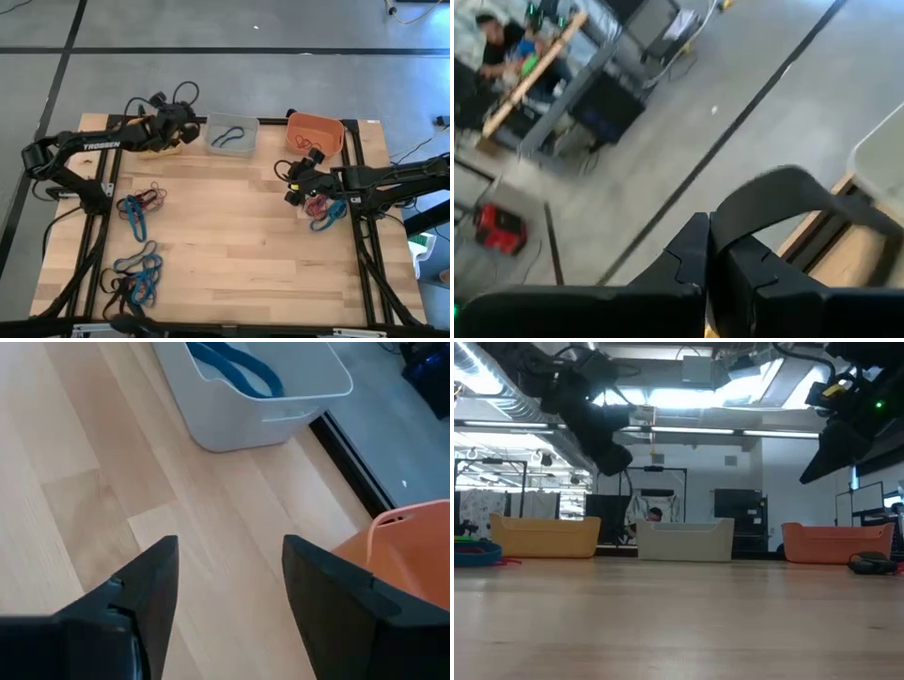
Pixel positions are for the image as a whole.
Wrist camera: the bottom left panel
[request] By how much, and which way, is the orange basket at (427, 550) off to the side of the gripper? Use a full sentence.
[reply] The lateral offset of the orange basket at (427, 550) from the gripper fingertips is 8.1 in right.
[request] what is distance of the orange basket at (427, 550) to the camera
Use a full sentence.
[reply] The estimated depth of the orange basket at (427, 550) from the camera is 11.9 in.
